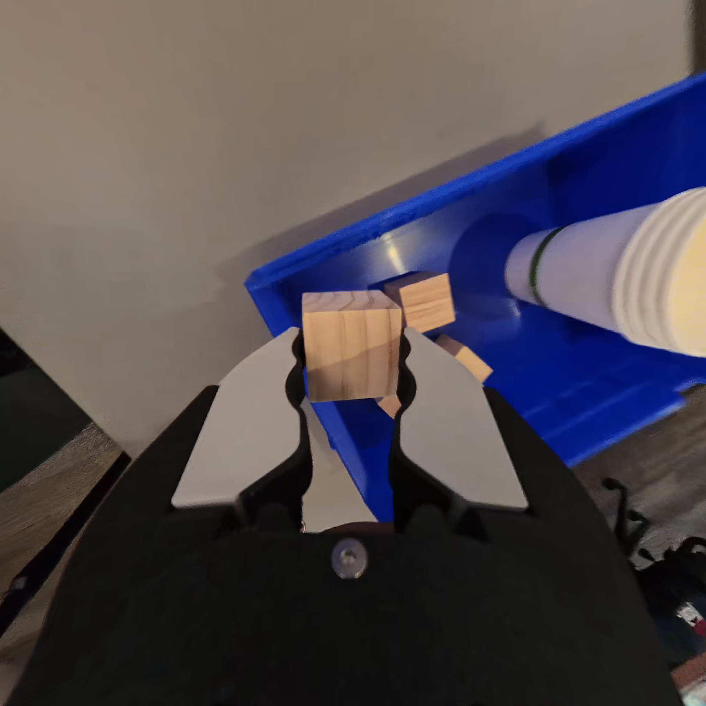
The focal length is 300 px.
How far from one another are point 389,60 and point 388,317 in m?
0.21

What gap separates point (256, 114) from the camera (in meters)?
0.20

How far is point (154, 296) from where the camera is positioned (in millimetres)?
216

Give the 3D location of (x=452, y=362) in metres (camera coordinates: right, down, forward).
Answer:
(0.034, 0.003, 0.103)

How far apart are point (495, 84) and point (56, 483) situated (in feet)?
4.87

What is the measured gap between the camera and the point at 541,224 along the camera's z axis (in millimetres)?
267

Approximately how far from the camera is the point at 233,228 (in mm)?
215

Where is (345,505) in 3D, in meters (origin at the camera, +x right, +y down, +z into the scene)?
(-0.008, 0.163, 0.317)

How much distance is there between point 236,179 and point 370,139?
0.10 m

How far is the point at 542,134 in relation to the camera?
245 mm

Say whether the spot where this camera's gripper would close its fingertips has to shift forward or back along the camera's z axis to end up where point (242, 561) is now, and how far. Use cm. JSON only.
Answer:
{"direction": "back", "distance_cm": 9.5}

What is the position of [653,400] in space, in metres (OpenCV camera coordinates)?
(0.234, 0.037, 0.231)

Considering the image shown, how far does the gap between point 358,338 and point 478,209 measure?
20.2cm

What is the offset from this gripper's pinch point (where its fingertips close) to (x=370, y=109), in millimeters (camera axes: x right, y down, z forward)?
(13, -165, 69)

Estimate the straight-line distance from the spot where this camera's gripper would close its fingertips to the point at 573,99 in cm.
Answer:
28.5

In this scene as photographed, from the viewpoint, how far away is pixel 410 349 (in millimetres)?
110

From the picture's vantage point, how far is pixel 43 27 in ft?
0.54

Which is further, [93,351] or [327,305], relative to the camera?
[93,351]

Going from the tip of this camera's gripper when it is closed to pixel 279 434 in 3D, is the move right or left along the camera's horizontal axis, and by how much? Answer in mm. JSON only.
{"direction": "left", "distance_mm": 18}

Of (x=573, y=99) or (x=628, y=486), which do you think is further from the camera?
(x=628, y=486)

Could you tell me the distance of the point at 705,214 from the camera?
0.14m

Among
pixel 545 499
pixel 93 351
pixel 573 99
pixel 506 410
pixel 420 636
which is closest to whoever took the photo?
pixel 420 636

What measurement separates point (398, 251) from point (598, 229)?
0.13 meters

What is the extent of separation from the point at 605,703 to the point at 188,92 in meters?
0.29

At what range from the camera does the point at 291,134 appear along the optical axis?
0.675 feet

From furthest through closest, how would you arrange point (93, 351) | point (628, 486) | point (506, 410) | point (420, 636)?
point (628, 486) → point (93, 351) → point (506, 410) → point (420, 636)

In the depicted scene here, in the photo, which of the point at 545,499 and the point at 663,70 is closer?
the point at 545,499
